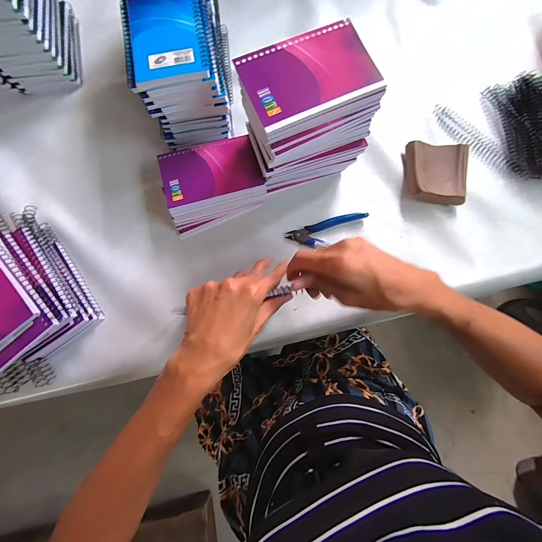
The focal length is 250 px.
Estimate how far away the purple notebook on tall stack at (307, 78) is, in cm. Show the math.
Opposite edges: (249, 99), (365, 47)
Real span ≈ 12.5 cm
Apparent span = √((365 - 249)² + (99 - 47)²) = 127 px
Depth = focal length · real span / apparent span = 250 · 12.5 / 127 = 24.6 cm
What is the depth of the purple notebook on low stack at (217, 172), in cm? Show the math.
Opposite edges: (162, 181), (258, 163)
Real span ≈ 13.1 cm
Apparent span = √((258 - 162)² + (181 - 163)²) = 98 px
Depth = focal length · real span / apparent span = 250 · 13.1 / 98 = 33.4 cm
